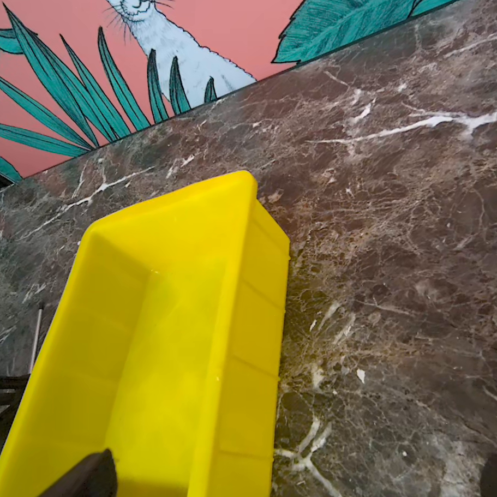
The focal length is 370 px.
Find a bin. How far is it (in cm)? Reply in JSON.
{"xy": [172, 320], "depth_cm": 32.3}
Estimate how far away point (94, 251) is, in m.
0.31
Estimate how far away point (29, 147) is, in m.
0.65
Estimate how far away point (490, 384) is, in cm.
19.7
